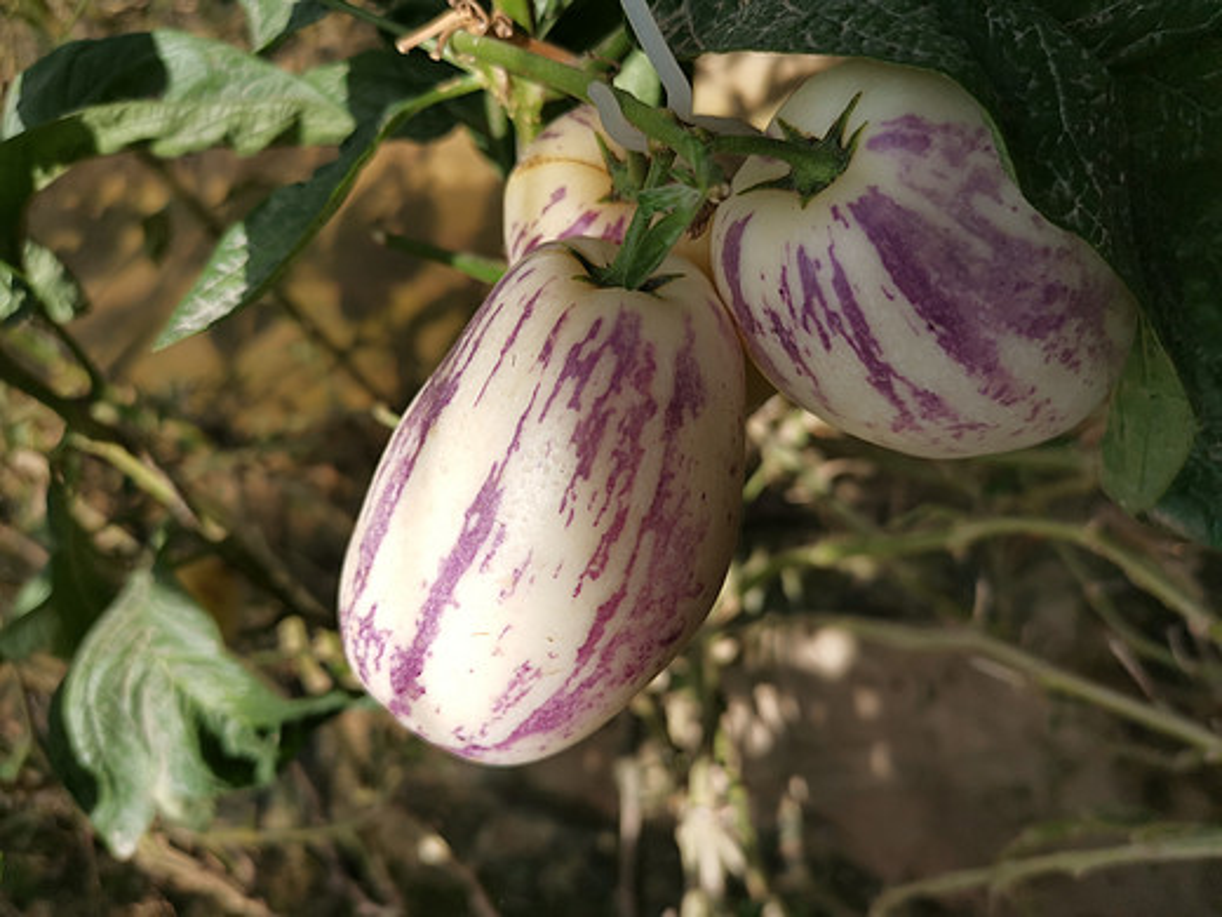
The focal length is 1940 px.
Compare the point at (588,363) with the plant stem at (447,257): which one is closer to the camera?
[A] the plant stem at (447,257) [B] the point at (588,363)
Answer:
B
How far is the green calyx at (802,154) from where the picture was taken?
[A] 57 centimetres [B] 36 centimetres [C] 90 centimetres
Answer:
B
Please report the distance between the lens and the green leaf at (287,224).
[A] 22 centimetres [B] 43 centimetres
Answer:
B
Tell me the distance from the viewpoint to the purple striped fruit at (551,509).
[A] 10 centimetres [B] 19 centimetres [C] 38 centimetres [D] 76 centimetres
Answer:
C
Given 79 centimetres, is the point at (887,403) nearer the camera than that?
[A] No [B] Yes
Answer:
B
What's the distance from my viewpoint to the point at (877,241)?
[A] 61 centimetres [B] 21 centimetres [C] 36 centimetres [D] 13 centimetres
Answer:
C
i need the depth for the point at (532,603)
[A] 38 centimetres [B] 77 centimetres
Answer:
A
